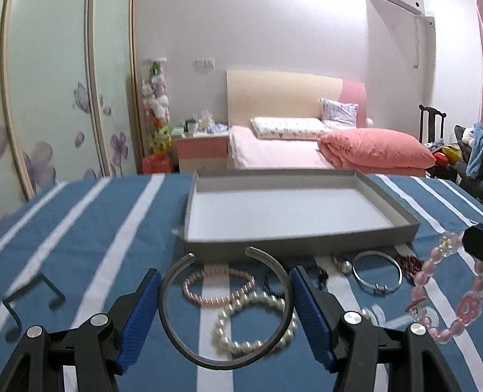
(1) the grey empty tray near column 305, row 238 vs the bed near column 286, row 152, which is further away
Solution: bed
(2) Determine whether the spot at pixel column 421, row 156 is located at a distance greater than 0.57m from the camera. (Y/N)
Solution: Y
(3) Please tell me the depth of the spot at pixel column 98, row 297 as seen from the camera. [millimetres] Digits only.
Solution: 201
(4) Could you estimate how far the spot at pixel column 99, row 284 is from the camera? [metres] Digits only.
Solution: 0.22
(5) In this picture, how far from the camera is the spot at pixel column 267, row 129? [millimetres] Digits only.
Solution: 1874
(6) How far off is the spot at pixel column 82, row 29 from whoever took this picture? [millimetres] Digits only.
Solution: 967
